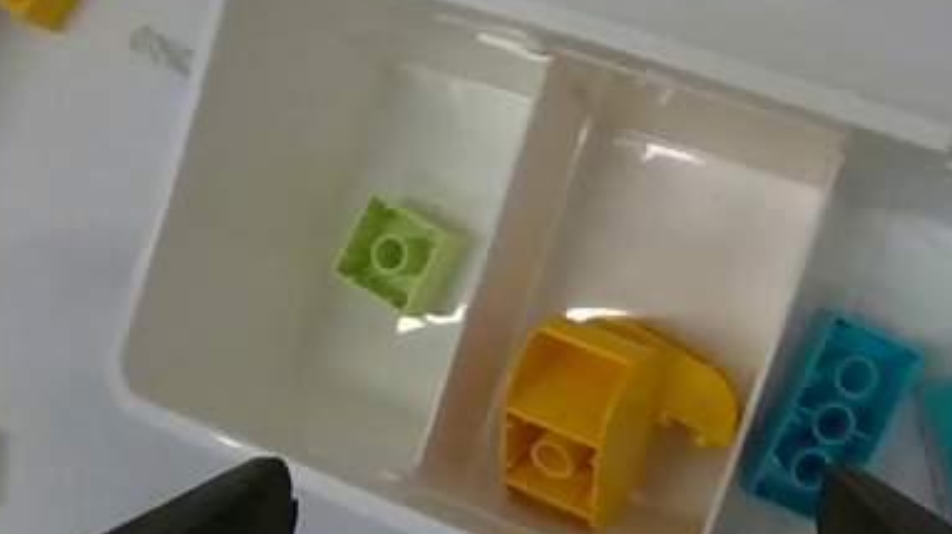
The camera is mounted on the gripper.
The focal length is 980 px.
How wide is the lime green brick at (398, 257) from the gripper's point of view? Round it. 3 centimetres
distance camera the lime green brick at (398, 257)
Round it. 34 centimetres
